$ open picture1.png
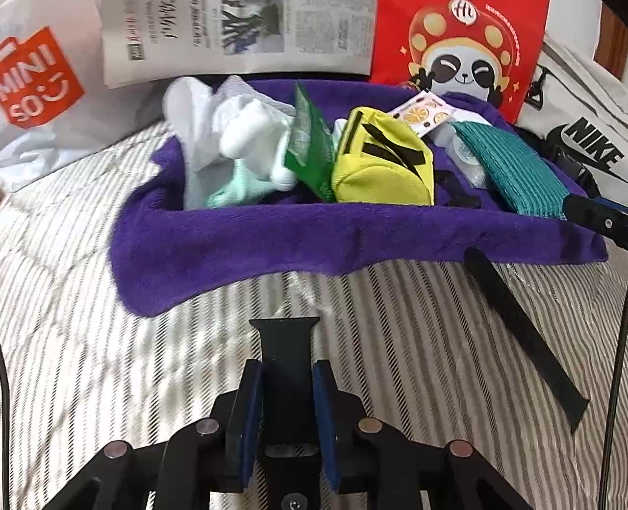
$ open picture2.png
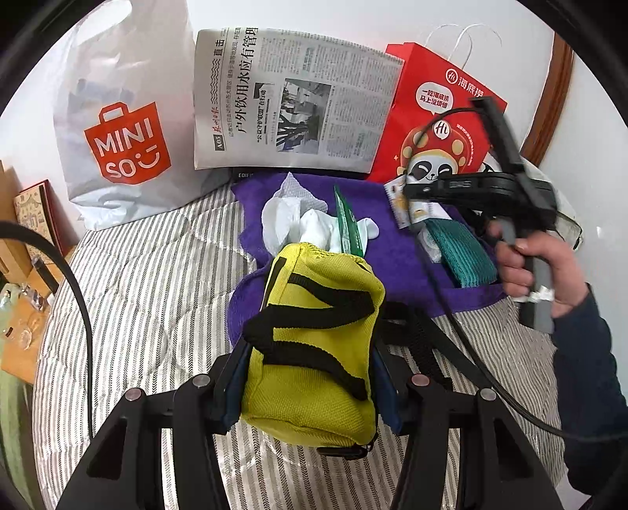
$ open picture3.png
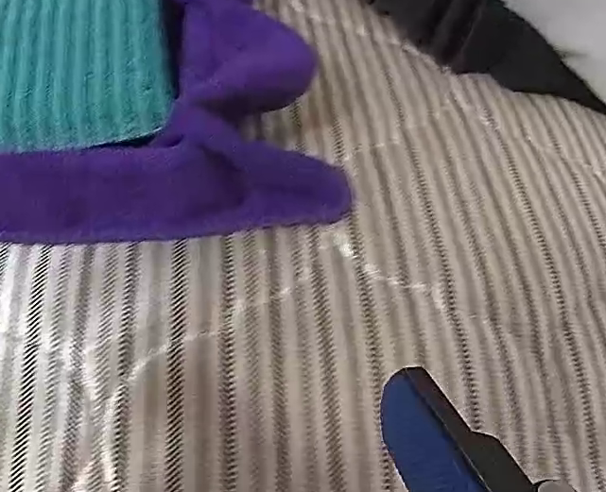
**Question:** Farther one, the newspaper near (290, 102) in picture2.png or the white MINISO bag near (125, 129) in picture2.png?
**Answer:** The newspaper

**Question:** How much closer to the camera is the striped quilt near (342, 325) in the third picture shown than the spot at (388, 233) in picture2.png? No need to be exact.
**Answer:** 13 centimeters

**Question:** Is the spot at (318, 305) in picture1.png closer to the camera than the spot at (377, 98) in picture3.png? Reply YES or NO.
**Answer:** YES

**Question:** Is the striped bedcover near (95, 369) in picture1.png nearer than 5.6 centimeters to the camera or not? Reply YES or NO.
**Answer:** NO

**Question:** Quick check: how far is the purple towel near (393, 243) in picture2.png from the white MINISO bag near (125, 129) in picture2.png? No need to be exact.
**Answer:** 34 centimeters

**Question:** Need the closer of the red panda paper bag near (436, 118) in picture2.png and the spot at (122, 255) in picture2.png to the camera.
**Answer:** The spot at (122, 255) in picture2.png

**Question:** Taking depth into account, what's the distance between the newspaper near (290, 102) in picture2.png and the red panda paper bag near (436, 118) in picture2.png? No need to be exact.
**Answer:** 23 centimeters

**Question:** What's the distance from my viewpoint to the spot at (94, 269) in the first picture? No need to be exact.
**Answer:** 15 centimeters

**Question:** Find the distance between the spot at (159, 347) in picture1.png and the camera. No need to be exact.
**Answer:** 13 centimeters

